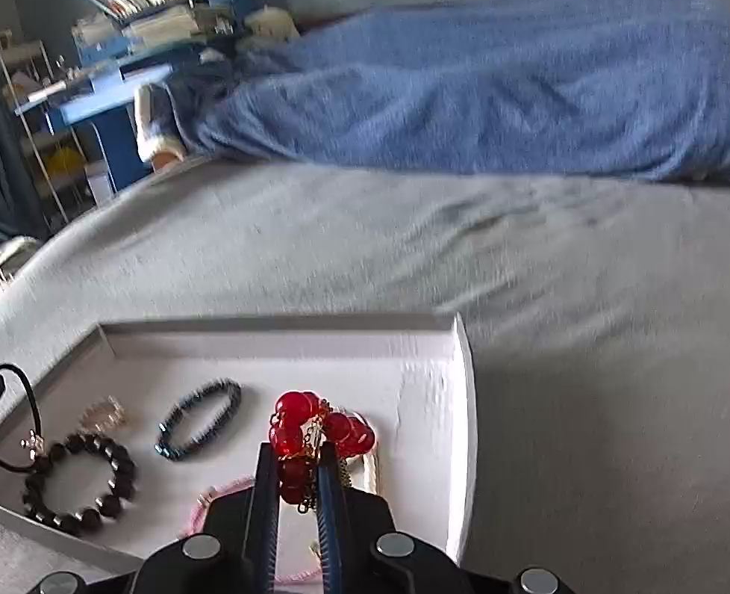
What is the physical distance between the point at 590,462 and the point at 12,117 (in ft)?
7.638

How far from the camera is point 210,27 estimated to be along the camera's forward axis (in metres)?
1.115

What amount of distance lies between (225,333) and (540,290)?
0.861 feet

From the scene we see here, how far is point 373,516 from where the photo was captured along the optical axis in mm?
83

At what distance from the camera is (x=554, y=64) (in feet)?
2.436

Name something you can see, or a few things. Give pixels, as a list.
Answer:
- black cord (30, 415)

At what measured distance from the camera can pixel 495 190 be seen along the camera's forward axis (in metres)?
0.641

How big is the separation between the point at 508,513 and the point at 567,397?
0.097 meters

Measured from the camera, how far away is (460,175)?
0.744 m

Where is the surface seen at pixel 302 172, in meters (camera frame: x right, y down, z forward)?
(-0.109, -0.229, 0.819)

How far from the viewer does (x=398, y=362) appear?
1.001ft

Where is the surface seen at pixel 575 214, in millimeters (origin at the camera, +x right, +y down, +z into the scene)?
(262, -105, 521)

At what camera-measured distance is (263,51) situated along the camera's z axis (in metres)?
1.141

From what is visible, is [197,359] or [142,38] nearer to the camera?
[197,359]

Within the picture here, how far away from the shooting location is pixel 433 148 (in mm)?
788

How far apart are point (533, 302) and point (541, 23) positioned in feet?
2.570

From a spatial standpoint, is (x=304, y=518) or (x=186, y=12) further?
(x=186, y=12)

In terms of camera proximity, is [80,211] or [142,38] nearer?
[142,38]
